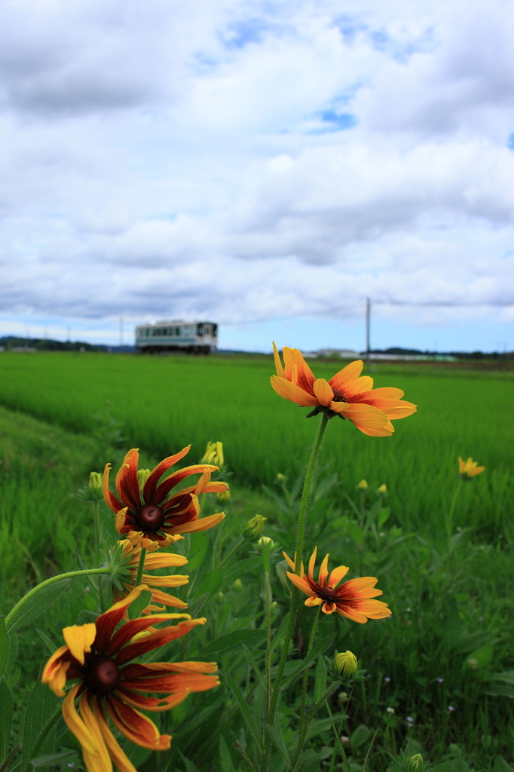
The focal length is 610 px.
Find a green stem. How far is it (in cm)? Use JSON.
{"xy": [268, 639], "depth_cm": 45.1}
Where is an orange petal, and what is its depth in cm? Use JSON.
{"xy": [292, 392], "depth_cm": 40.5}
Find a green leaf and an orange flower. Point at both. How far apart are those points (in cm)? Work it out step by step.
Green leaf: at (245, 710), depth ≈ 43.2 cm
Orange flower: at (341, 393), depth ≈ 44.9 cm
Offset in the image plane ≈ 23.5 cm
Depth offset = 44.9 - 43.2 = 1.7 cm
Distance = √(offset in the image plane² + depth offset²) = √(23.5² + 1.7²) = 23.6 cm
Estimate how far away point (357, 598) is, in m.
0.464
